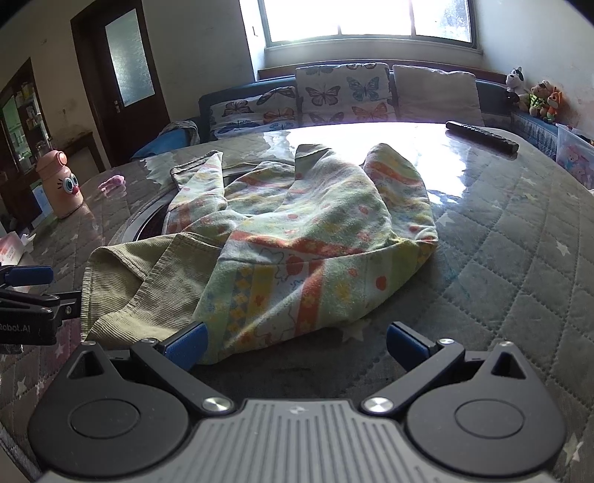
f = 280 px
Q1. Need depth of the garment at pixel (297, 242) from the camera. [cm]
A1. Maybe 19.2 centimetres.

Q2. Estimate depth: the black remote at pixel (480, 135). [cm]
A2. It's roughly 41.0 centimetres from the lens.

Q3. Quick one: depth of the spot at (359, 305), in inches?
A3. The camera is 6.6 inches from the spot at (359, 305).

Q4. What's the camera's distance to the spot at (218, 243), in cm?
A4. The depth is 21.6 centimetres.

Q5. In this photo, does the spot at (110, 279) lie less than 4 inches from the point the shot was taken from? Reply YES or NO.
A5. NO

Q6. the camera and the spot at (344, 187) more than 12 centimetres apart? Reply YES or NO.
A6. YES

